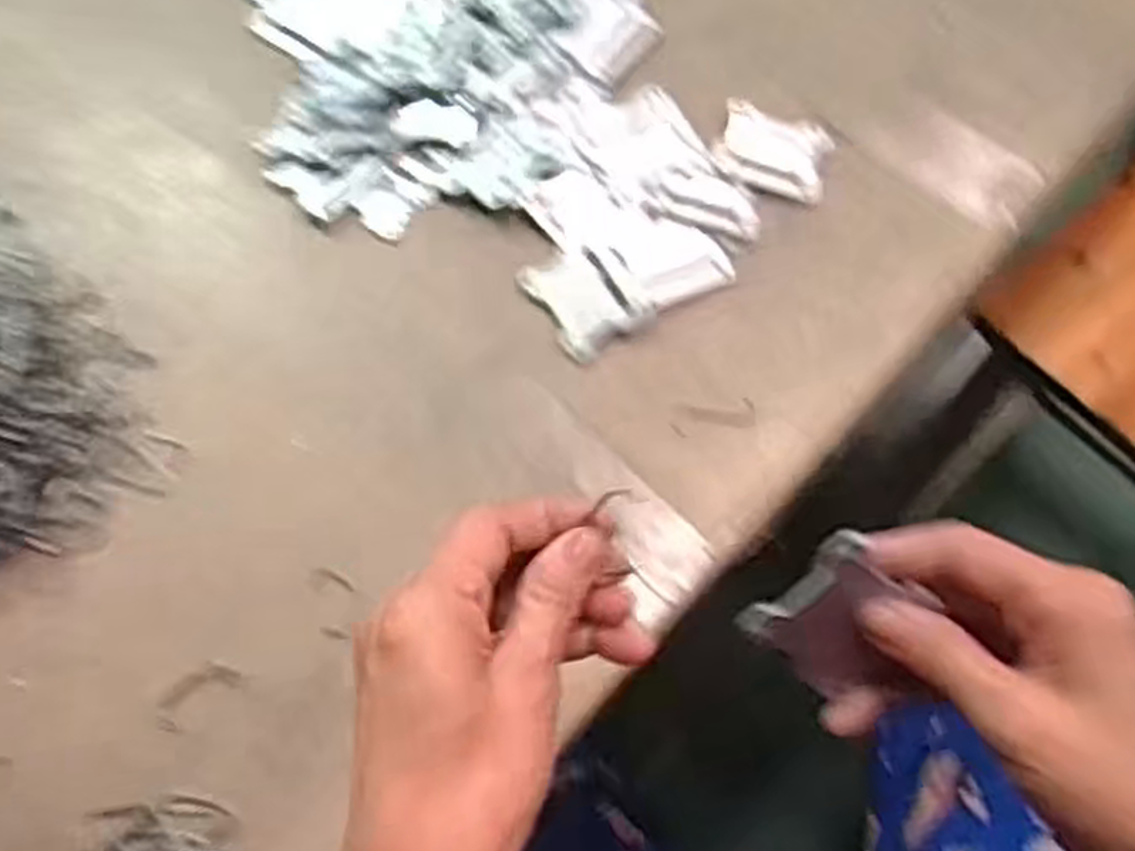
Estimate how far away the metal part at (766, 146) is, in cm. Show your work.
Edges: (712, 148), (823, 185)
True size ~ 5.9 cm
Size in the image = sqrt((823 - 712)**2 + (185 - 148)**2) = 117 px
Focal length ~ 1090 px
Depth = focal length * true size / size in the image = 1090 * 5.9 / 117 = 55.0 cm
